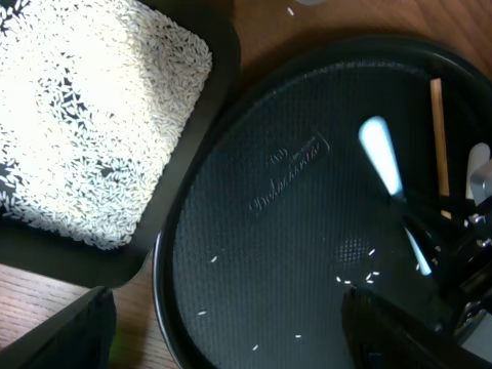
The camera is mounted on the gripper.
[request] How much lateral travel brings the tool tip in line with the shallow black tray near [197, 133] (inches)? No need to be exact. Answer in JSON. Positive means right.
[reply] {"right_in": -1}
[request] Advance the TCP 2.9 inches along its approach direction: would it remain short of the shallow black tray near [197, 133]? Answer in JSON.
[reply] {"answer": true}
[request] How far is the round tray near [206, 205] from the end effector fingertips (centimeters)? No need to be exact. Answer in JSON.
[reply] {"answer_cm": 16}
